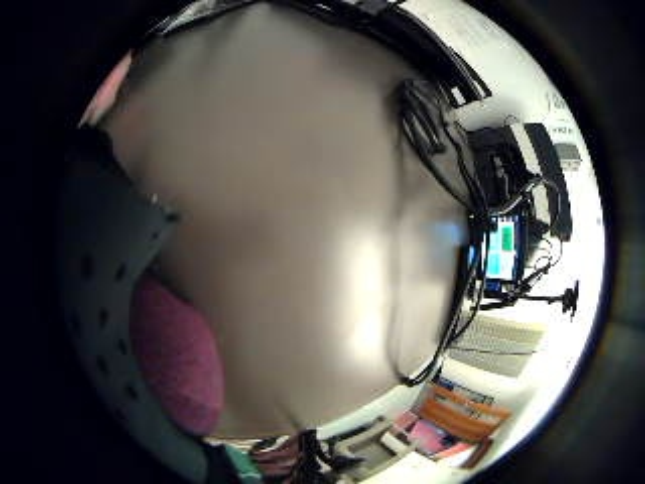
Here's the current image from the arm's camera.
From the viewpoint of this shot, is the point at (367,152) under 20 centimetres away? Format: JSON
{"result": true}
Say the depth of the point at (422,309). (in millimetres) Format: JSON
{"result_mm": 118}
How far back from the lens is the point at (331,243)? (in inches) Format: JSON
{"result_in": 3.0}
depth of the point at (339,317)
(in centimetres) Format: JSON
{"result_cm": 8.0}
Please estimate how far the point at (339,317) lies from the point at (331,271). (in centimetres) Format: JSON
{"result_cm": 2.9}
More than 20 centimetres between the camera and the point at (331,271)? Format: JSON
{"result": false}
